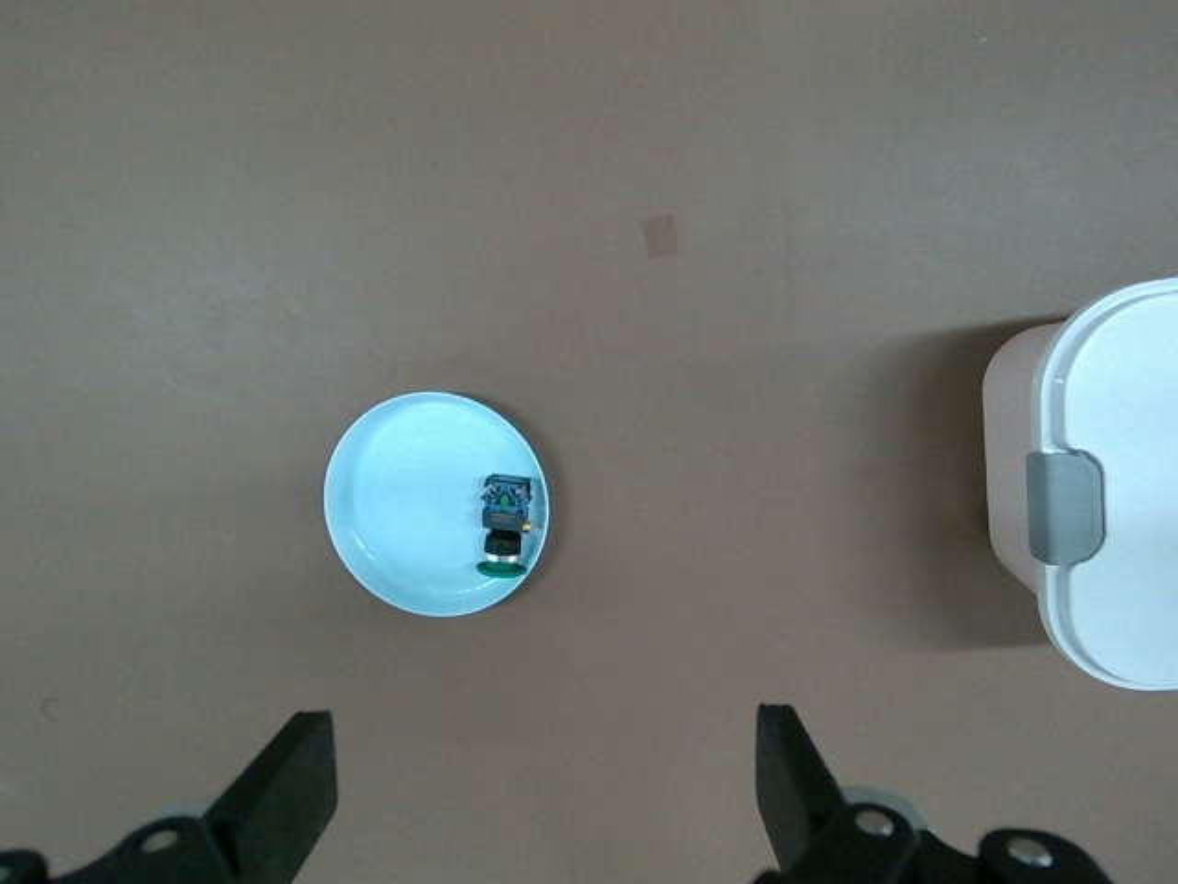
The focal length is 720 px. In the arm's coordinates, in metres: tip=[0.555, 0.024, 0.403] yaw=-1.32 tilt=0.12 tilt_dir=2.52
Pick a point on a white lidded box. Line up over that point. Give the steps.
White lidded box: at (1123, 369)
Going straight down, the gripper lands at: (630, 442)
Offset right in the image ≈ 0.276 m
Offset up in the image ≈ 0.062 m
Image right, in the arm's axes = (cos(yaw), sin(yaw)) = (cos(-1.32), sin(-1.32)) = (0.248, -0.969)
Image up, in the arm's axes = (-sin(yaw), cos(yaw)) = (0.969, 0.248)
Move = offset right · image right + offset up · image up = 0.276 · (0.248, -0.969) + 0.062 · (0.969, 0.248) = (0.129, -0.252) m
Target = tip + move = (0.555, 0.024) + (0.129, -0.252) = (0.684, -0.228) m
Length of the move = √(0.129² + (-0.252)²) = 0.283 m
Lined up before the move (within 0.02 m)? 0.283 ≥ 0.02, so no
